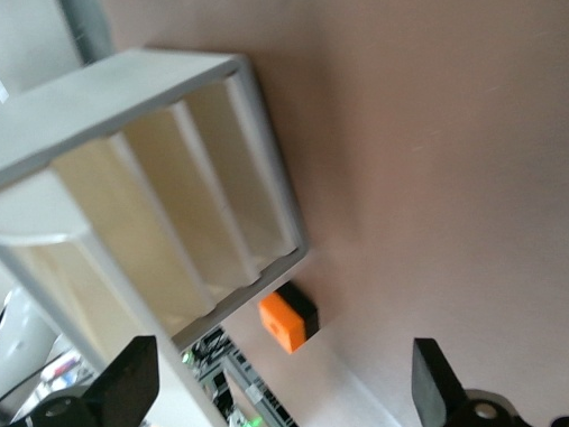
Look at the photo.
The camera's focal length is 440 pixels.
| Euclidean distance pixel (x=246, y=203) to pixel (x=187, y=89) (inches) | 7 |
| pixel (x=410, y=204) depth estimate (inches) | 15 |
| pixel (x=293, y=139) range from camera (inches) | 19 |
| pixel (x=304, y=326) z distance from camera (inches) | 27 |
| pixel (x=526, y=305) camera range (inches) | 13 |
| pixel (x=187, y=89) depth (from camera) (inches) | 17 |
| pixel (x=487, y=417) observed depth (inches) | 4 |
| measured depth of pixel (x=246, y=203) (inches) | 21 |
